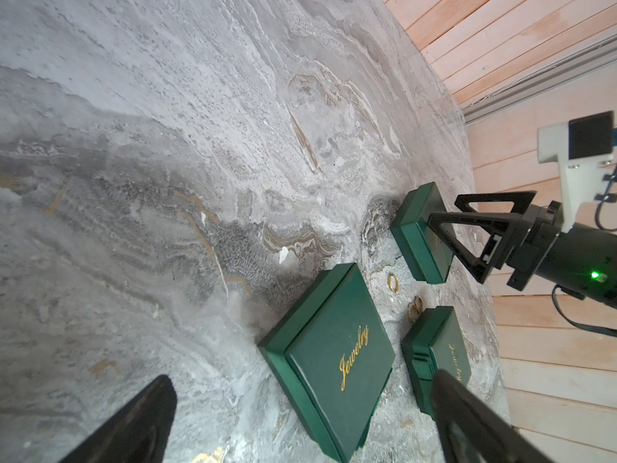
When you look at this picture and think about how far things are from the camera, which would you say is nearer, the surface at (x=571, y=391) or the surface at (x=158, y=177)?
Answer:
The surface at (x=158, y=177)
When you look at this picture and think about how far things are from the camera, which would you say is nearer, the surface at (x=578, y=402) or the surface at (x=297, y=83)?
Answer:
The surface at (x=297, y=83)
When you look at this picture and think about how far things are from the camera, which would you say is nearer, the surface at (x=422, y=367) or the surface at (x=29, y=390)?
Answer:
The surface at (x=29, y=390)
